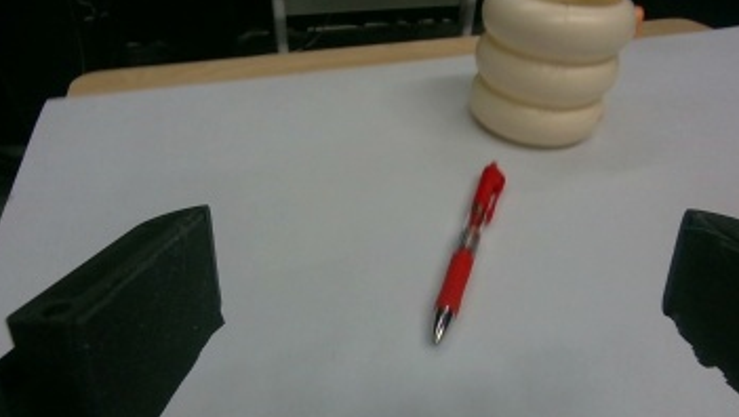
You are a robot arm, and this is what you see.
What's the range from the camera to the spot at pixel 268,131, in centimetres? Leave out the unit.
34.9
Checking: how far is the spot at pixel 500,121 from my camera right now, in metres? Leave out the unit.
0.328
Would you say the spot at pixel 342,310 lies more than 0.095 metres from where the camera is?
Yep
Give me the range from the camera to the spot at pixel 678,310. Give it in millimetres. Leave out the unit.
81
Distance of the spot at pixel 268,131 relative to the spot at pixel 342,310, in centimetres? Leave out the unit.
17.6
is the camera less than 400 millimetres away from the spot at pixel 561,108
Yep
